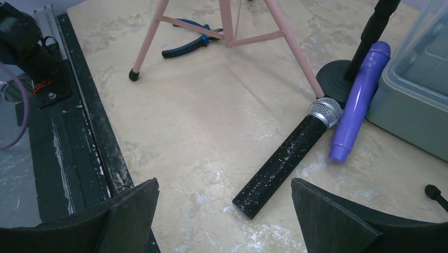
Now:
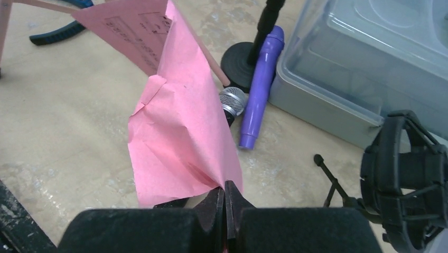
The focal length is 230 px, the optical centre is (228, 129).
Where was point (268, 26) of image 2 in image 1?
[374, 33]
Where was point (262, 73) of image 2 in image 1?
[362, 86]
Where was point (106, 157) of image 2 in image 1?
[199, 148]
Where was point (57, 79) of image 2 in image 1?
[173, 82]
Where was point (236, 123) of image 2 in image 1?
[327, 136]
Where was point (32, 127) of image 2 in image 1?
[149, 116]
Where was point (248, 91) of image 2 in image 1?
[343, 105]
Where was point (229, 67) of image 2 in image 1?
[324, 82]
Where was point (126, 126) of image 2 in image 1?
[219, 124]
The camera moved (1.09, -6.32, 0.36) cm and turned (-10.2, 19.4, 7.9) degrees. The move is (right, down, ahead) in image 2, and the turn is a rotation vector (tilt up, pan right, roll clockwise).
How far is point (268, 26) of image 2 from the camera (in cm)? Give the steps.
Match in image 1: (374, 33)
Lens distortion: small
Corrected for the turn = (374, 33) rotated by (10.2, -19.4, -7.9) degrees = (274, -16)
Disparity in y = -16 - 26 = -42 px
Pixels from centre = -16 - 129 = -145 px
Depth = (focal length · move down - pixels from centre · move ahead) / disparity = (230 · (-6.32) - (-145) · 0.36) / (-42) = (-1453.6 - (-52.2)) / (-42) = -1401.4 / (-42) = 33.4 cm
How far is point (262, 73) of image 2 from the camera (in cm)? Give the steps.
Match in image 1: (362, 86)
Lens distortion: small
Corrected for the turn = (362, 86) rotated by (10.2, -19.4, -7.9) degrees = (267, 38)
Disparity in y = 38 - 73 = -35 px
Pixels from centre = 38 - 129 = -91 px
Depth = (focal length · move down - pixels from centre · move ahead) / disparity = (230 · (-6.32) - (-91) · 0.36) / (-35) = (-1453.6 - (-32.76)) / (-35) = -1420.84 / (-35) = 40.6 cm
